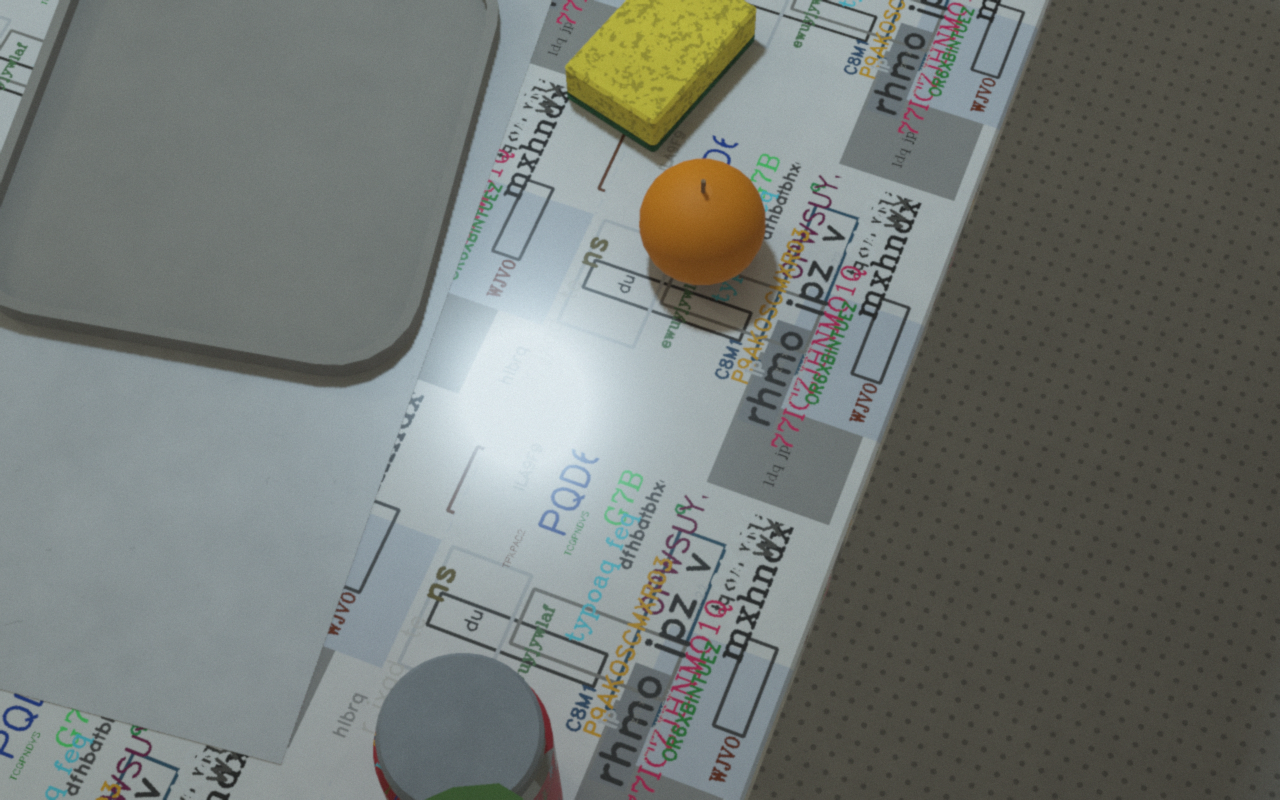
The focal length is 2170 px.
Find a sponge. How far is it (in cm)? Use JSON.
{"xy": [658, 63], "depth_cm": 119.1}
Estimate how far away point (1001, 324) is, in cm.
200.0
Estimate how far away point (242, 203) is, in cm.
118.7
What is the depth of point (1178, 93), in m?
2.109
